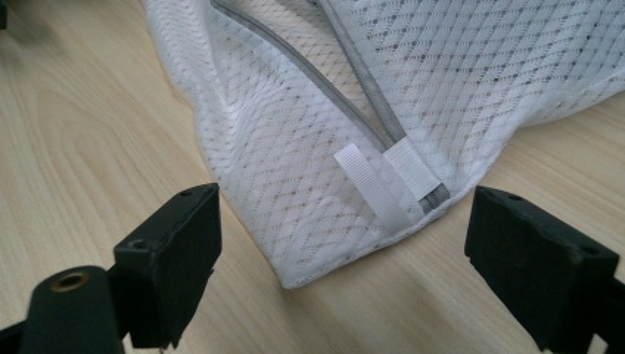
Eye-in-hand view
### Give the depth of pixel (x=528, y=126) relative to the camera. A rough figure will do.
approx. 153 mm

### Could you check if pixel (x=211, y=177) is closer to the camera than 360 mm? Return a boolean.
true

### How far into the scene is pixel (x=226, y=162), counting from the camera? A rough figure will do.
approx. 148 mm

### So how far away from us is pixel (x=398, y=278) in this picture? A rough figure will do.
approx. 120 mm

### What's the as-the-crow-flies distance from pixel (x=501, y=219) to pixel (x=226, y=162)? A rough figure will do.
approx. 112 mm

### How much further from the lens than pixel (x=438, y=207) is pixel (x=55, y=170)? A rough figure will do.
approx. 39 mm

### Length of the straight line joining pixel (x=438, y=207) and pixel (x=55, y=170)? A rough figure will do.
approx. 179 mm

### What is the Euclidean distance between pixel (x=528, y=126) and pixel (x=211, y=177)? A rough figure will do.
approx. 153 mm

